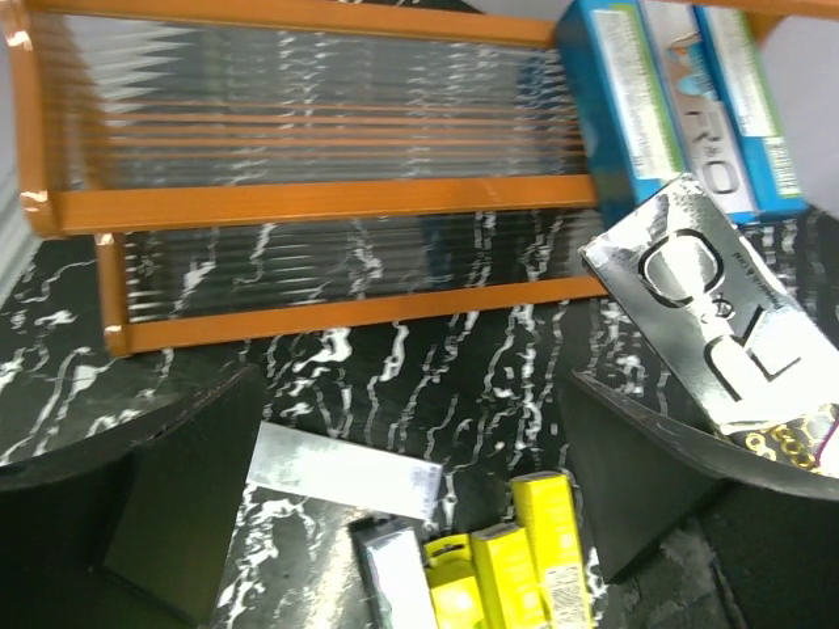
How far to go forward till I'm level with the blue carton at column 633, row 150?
20.9 cm
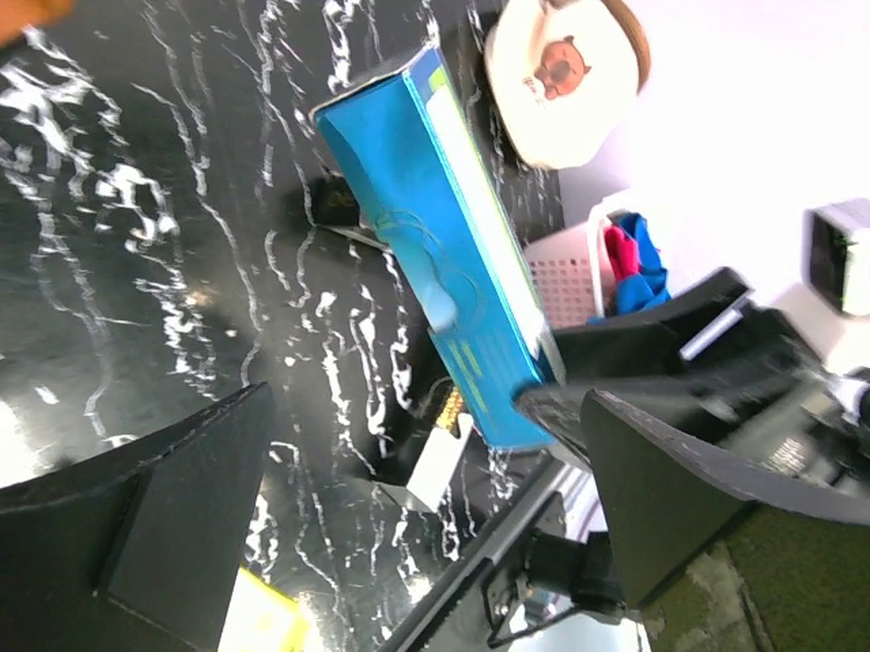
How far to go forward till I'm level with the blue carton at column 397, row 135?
8.7 cm
